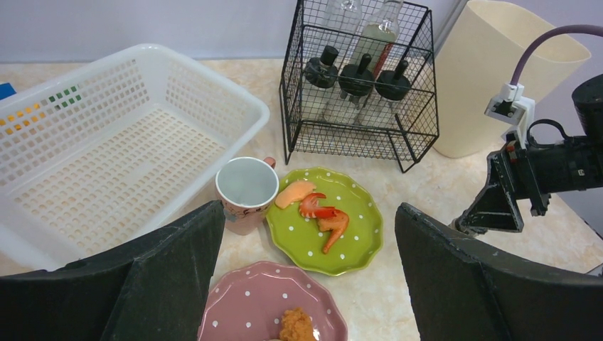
Input: How far do I shift left or right to line up with the pink plate @ (x=267, y=288)?
Output: 5.3 cm left
Input: How far do I shift left or right to line up with the green plate @ (x=298, y=238)?
Output: 1.3 cm left
Input: How far do I shift left or right to line up with the mug?
Output: 8.8 cm left
Input: how far forward must the claw go to be level with the green plate @ (x=298, y=238)
Output: 14.3 cm
Input: How much reach is still needed along the approach axis to get level with the pink plate @ (x=267, y=288)?
Output: 6.4 cm
